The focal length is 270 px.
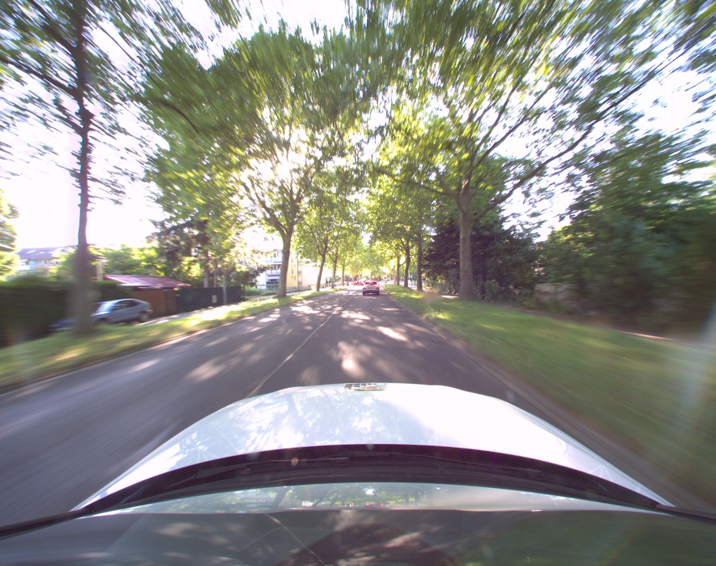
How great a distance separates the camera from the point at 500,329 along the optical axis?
6.77 meters

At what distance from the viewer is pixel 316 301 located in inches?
817

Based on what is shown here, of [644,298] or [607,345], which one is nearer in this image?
[607,345]

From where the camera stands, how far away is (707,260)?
29.3ft

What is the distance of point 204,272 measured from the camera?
86.9 feet

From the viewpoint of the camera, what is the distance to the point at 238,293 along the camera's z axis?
29005 mm

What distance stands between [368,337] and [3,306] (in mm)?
14425

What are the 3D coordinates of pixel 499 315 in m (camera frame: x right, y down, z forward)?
(4.69, 1.14, 9.20)

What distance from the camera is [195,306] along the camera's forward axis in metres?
22.0

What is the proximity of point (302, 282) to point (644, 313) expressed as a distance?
63844 mm

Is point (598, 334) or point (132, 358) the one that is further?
point (598, 334)

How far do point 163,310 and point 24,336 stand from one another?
7.29 m

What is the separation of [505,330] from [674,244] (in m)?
13.9

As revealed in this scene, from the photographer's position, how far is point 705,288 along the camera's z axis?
28.9ft

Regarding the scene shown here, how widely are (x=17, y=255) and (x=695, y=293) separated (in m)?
49.7

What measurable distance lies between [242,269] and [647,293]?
108 feet

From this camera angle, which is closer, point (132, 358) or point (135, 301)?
point (132, 358)

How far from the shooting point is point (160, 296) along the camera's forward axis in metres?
18.4

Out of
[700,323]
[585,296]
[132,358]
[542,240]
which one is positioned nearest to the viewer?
[132,358]

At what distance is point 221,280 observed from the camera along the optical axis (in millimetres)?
31003

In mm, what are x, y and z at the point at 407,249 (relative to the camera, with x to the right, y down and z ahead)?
(7585, -5440, 45593)

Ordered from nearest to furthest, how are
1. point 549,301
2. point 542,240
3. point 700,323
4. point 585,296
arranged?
point 700,323 → point 585,296 → point 549,301 → point 542,240

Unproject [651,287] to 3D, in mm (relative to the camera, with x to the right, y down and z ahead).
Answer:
(11479, 236, 10660)
